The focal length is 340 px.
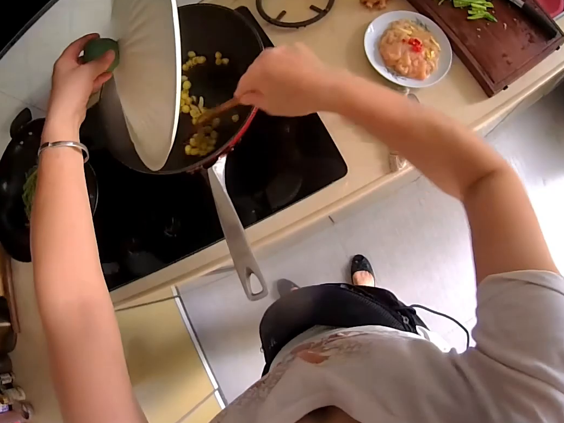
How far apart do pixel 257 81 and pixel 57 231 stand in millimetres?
246

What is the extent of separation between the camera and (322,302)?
0.494 meters

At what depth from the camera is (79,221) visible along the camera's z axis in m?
0.282

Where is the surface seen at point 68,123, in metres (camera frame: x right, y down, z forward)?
(-0.224, -0.091, 0.293)

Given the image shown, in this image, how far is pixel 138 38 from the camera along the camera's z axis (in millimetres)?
303

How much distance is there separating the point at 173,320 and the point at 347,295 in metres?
0.935

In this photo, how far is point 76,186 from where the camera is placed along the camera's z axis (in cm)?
29.1

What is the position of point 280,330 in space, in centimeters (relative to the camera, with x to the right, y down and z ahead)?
(0.2, 18.8, 50.7)

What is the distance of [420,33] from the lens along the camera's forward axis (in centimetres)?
54.1

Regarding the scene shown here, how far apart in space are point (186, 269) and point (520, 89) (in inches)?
29.79

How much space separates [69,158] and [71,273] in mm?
121

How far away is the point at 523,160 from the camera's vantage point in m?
1.158

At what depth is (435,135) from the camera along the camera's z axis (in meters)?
0.280

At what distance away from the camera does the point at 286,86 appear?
11.88 inches

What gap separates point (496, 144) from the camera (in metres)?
1.134

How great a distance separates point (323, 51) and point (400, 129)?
1.258 ft

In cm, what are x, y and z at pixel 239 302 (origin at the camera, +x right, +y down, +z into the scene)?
(-15.7, 35.4, 126.2)
